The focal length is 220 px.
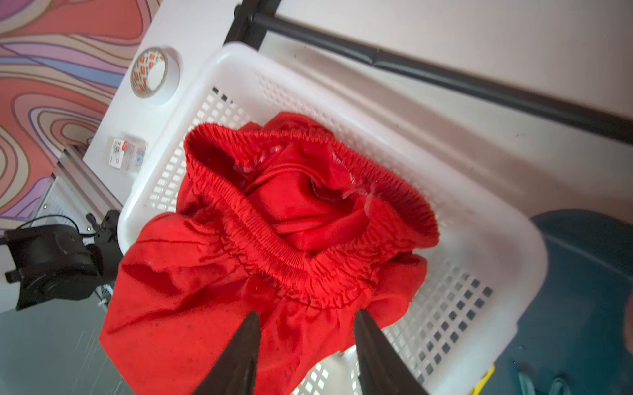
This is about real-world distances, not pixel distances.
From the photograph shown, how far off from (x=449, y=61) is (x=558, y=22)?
0.109 metres

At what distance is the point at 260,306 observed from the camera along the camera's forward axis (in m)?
0.187

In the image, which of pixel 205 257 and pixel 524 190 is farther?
pixel 524 190

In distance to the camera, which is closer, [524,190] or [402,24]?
[524,190]

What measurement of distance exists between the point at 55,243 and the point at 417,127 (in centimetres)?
48.9

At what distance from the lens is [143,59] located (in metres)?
0.420

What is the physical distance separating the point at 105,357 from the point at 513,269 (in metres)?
0.591

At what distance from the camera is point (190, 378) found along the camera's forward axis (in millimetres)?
171

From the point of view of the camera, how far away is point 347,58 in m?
0.307

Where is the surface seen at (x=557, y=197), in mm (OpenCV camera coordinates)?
(267, 0, 235)

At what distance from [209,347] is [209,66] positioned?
0.273 m

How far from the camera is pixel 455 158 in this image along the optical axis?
26.6 cm

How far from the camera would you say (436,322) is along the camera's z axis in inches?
7.06

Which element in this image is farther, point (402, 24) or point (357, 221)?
point (402, 24)

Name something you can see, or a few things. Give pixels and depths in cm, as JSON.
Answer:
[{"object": "tape roll", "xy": [153, 72], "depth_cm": 43.4}]

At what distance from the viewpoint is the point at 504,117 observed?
0.839ft

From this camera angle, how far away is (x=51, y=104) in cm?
43.7

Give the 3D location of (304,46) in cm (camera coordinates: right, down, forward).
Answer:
(-0.3, -21.8, 34.2)
